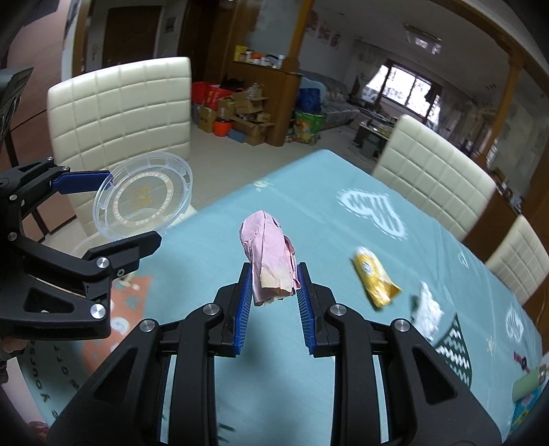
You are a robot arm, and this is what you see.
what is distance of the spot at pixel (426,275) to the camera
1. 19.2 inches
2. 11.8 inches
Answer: 2. 11.8 inches
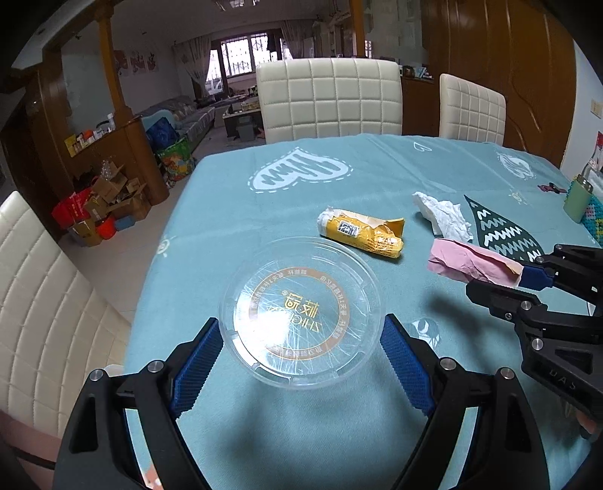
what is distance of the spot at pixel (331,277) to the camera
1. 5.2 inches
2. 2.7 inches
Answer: 1. 5.2 inches
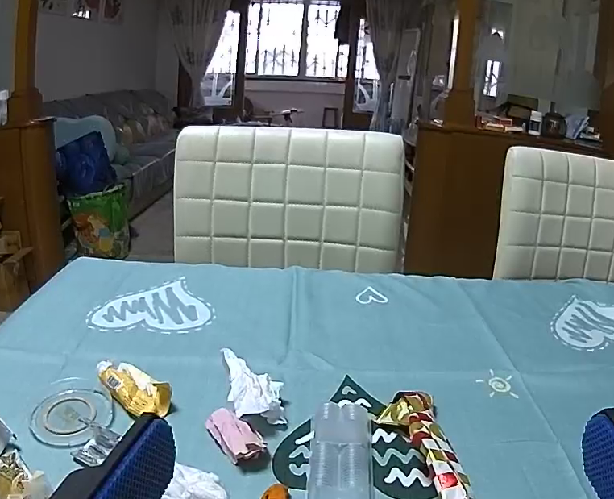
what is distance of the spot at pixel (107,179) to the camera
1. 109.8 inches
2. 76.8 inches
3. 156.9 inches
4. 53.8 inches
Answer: 1. 109.8 inches
